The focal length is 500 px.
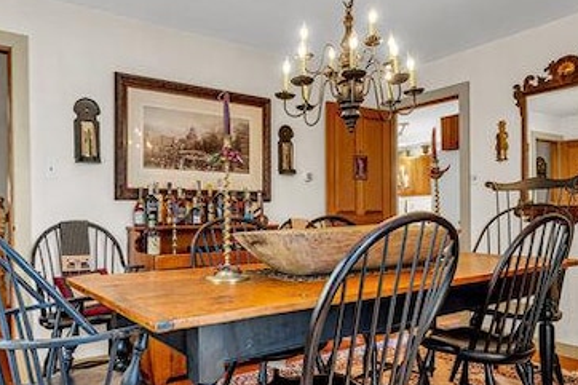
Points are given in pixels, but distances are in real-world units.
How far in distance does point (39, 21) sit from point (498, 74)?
3530 mm

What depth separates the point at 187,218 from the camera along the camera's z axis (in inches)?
149

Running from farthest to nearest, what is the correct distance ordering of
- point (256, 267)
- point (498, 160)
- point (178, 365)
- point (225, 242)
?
point (498, 160) > point (178, 365) > point (256, 267) > point (225, 242)

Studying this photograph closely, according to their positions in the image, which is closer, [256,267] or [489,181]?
[256,267]

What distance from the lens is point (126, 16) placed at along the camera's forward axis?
3692 mm

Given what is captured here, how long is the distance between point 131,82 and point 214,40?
0.84 m

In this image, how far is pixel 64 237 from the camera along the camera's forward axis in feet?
10.6

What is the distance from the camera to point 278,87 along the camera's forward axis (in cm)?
457

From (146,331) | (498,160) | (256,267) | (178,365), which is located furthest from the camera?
(498,160)

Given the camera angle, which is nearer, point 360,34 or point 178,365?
point 178,365

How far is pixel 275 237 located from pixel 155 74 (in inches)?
99.4

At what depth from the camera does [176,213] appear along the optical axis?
3.71 metres

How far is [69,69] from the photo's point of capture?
11.3 ft

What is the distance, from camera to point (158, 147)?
3.81 m

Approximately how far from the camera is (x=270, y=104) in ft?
14.6

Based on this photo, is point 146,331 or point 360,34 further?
point 360,34

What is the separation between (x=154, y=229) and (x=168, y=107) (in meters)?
0.97

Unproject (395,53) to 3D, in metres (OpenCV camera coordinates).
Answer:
(0.45, -0.59, 2.21)

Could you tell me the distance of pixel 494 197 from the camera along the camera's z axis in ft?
14.1

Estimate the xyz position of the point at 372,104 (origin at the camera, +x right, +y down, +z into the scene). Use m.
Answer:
(0.87, -0.91, 5.33)

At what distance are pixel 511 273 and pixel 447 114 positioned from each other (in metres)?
4.51

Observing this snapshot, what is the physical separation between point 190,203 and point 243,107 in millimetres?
972

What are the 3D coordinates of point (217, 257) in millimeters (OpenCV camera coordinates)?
(-468, 432, 3269)
